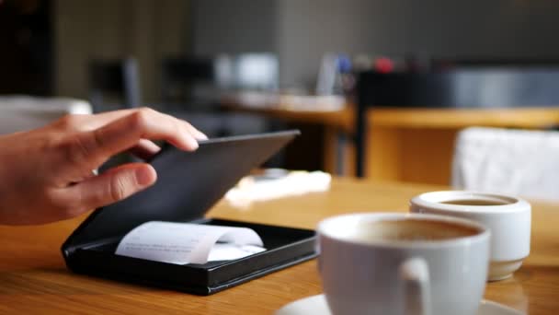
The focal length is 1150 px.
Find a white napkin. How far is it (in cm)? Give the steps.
Position in the image: (277, 186)
Endpoints: (225, 194), (331, 178)
Size in the image = √((331 - 225)² + (194 - 178)²) = 107 px
Physical size ≈ 12.6 cm
Distance = focal length × physical size / size in the image = 1150 × 12.6 / 107 = 135.4 cm
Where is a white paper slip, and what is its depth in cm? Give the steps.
Position in the image: (189, 243)
Endpoints: (119, 243), (263, 245)
Size in the image = √((263 - 119)² + (245 - 243)²) = 144 px
Physical size ≈ 10.7 cm
Distance = focal length × physical size / size in the image = 1150 × 10.7 / 144 = 85.5 cm
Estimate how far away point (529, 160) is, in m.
1.517
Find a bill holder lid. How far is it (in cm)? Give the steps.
Position in the image: (181, 185)
Endpoints: (62, 248), (295, 130)
Size in the image = √((295 - 62)² + (248 - 130)²) = 261 px
Physical size ≈ 20.7 cm
Distance = focal length × physical size / size in the image = 1150 × 20.7 / 261 = 91.2 cm
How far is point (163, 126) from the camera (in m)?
0.765
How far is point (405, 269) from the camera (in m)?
0.633
